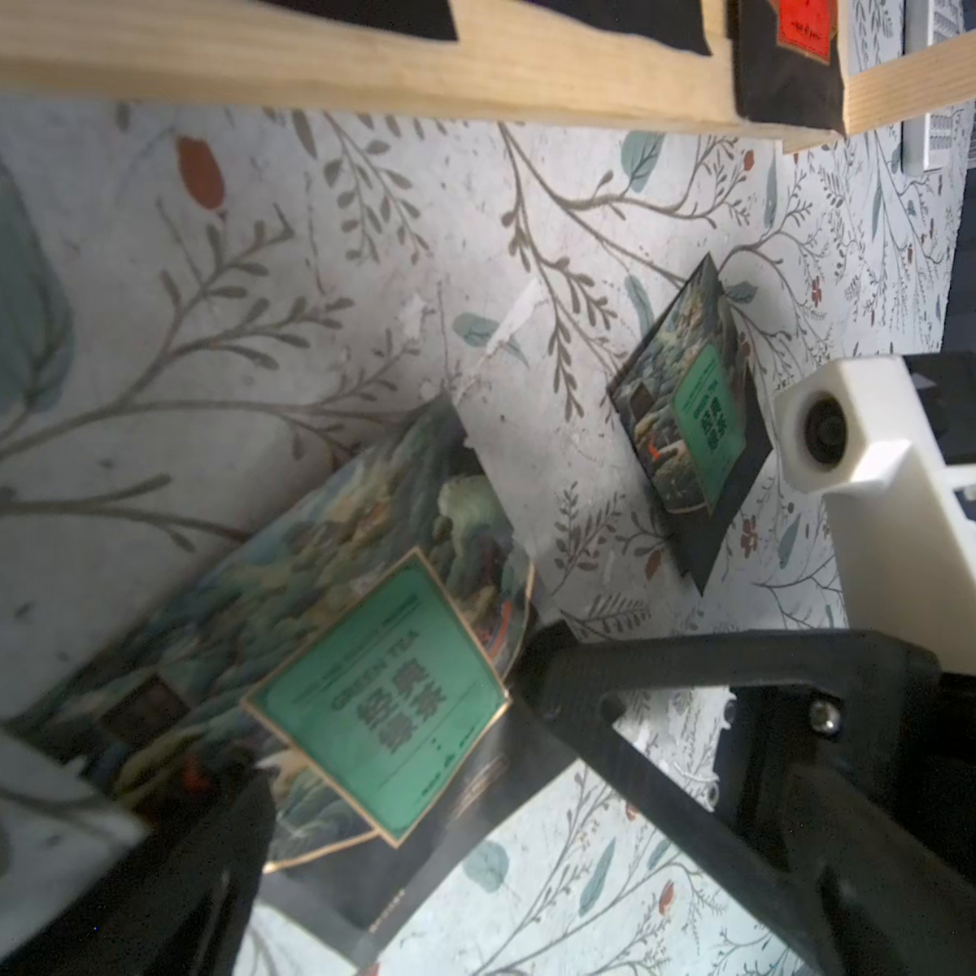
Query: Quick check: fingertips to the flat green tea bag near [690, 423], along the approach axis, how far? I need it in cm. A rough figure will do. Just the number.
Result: 11
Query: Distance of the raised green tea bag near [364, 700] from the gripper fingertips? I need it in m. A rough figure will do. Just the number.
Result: 0.03
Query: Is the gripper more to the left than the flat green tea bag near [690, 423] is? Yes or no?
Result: yes
